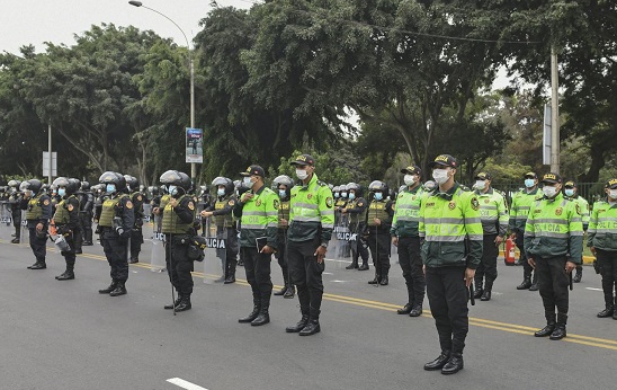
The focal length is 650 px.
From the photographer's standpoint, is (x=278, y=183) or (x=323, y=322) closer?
(x=323, y=322)

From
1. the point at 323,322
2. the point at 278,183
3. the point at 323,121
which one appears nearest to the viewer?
the point at 323,322

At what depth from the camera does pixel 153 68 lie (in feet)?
104

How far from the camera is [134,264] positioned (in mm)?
15011

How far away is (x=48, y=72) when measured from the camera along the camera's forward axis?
3993cm

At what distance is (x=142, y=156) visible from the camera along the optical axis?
1755 inches

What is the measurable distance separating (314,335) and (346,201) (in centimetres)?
846

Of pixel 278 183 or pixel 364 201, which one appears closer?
pixel 278 183

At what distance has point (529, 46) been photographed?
21.1 metres

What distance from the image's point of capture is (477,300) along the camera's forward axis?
33.1ft

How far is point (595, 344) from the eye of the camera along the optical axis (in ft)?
22.9

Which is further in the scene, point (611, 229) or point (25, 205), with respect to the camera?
point (25, 205)

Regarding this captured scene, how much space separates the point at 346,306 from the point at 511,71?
723 inches

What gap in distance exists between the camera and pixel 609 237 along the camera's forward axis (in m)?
9.11

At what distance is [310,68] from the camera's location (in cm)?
2308

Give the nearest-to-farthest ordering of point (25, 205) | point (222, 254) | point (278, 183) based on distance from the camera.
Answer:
1. point (278, 183)
2. point (222, 254)
3. point (25, 205)

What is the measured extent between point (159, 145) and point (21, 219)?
13.7m

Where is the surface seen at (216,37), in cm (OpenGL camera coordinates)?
(-384, 660, -2789)

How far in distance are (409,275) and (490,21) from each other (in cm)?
1405

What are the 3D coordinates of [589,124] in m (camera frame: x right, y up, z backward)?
(12.64, 3.18, -28.58)

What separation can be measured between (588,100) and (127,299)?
23614mm

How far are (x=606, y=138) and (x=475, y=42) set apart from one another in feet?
35.6

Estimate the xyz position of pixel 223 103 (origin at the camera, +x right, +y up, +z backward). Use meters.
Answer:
(-3.94, 4.26, -30.76)
